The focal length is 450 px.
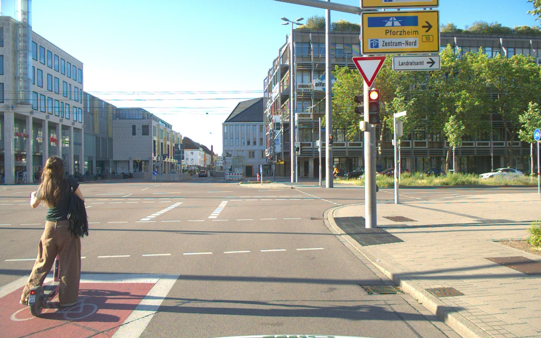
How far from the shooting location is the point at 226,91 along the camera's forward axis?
111 ft

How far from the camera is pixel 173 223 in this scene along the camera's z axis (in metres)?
12.2

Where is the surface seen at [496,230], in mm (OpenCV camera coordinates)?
(4818, 1335, 9884)

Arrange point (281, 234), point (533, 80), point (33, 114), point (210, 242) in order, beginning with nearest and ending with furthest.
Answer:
point (210, 242), point (281, 234), point (533, 80), point (33, 114)

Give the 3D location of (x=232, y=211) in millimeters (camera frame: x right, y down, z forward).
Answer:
(-1434, 1451, 15276)

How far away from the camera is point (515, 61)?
57932mm

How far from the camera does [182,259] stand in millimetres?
7456

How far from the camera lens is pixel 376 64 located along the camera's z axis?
11195mm

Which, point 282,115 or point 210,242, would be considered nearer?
point 210,242

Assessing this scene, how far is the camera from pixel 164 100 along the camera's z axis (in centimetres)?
3642

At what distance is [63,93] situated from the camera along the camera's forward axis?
7682 cm

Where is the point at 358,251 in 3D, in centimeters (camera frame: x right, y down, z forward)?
(153, 148, 831)

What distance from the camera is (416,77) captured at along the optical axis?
2357 inches

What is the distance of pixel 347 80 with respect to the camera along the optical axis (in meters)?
56.4

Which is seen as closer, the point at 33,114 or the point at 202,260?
the point at 202,260

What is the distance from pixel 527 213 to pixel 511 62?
179 ft

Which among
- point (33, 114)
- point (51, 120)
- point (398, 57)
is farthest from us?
point (51, 120)

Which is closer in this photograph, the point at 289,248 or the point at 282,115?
the point at 289,248

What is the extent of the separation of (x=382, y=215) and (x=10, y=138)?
60163mm

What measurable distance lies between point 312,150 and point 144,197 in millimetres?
44873

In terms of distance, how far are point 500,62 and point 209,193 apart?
54.7m

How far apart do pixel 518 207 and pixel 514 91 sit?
53846 mm

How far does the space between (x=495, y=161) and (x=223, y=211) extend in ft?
221
